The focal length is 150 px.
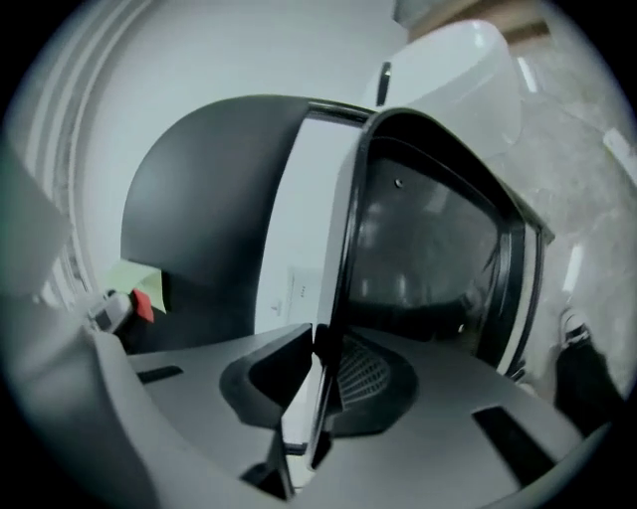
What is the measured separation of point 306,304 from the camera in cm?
58.8

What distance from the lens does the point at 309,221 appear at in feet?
2.797

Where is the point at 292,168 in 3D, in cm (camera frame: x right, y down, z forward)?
(-14.5, -44.0, 75.1)

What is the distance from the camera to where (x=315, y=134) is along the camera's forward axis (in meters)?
0.715

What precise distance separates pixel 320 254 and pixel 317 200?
1.050ft

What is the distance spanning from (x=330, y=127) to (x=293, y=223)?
59.5 centimetres

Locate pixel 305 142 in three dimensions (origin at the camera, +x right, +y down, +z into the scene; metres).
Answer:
(-0.075, -0.586, 0.720)

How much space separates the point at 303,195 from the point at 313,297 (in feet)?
1.788

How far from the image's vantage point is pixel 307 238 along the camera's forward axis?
0.879 metres

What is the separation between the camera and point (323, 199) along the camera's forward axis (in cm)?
83.1

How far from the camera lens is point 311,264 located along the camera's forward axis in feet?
3.049

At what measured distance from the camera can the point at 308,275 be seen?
0.599 metres

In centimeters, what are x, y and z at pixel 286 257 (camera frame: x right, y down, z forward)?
(-19.7, 5.0, 89.0)

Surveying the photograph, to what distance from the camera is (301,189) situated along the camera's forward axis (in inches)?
31.25

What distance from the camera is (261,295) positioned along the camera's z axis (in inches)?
36.28
